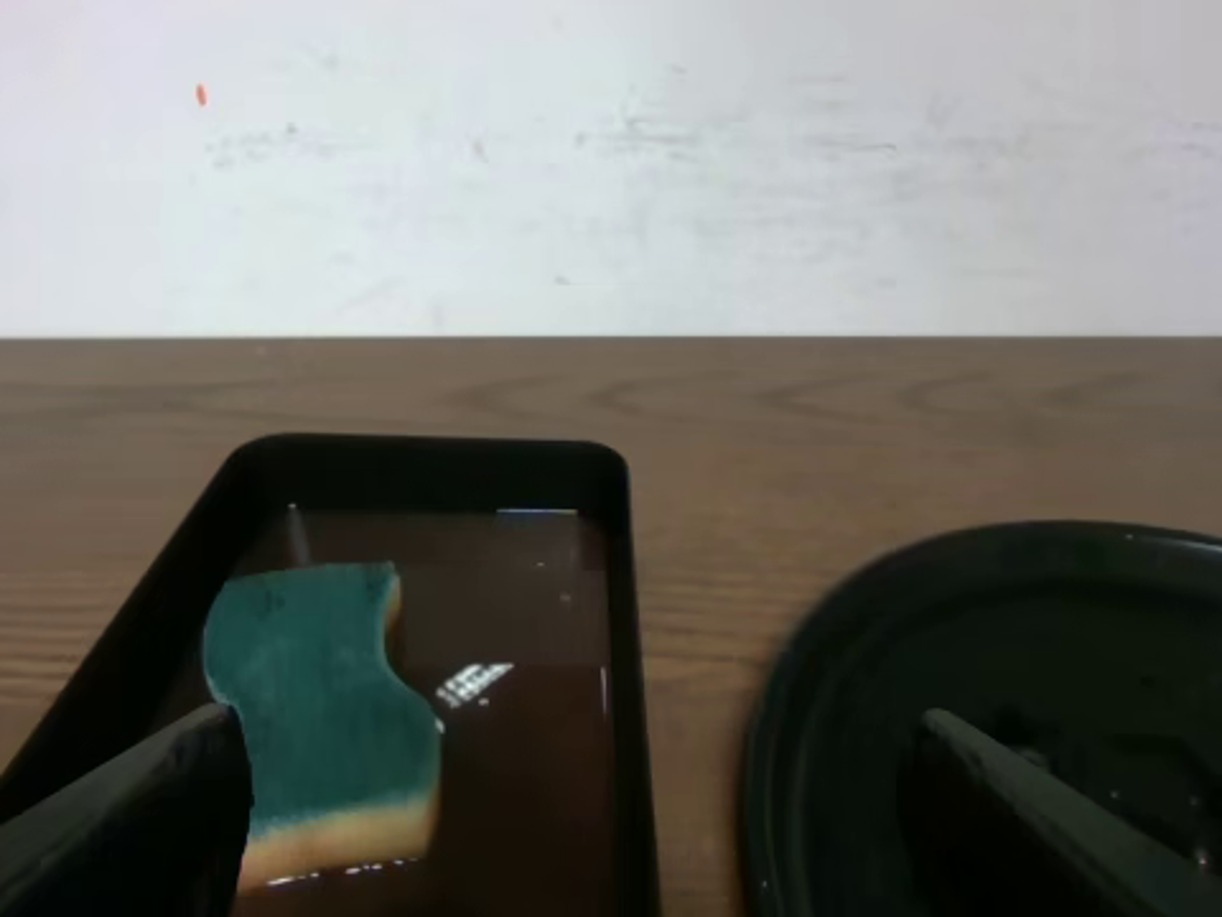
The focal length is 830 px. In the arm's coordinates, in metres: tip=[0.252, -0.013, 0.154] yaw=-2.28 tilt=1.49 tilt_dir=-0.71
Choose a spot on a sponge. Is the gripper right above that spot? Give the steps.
Sponge: at (342, 727)
Spot straight below the gripper: below the picture
Offset right in the picture ≈ -0.070 m
Offset up in the picture ≈ 0.117 m
Picture right, in the arm's axes = (cos(yaw), sin(yaw)) = (cos(-2.28), sin(-2.28)) = (-0.651, -0.759)
Picture up, in the arm's axes = (-sin(yaw), cos(yaw)) = (0.759, -0.651)
Move = offset right × picture right + offset up × picture up = -0.070 × (-0.651, -0.759) + 0.117 × (0.759, -0.651) = (0.134, -0.023) m
Target = tip + move = (0.252, -0.013) + (0.134, -0.023) = (0.386, -0.036) m
Length of the move = √(0.134² + (-0.023)²) = 0.136 m
Lined up (within 0.02 m)? 0.136 ≥ 0.02, so no
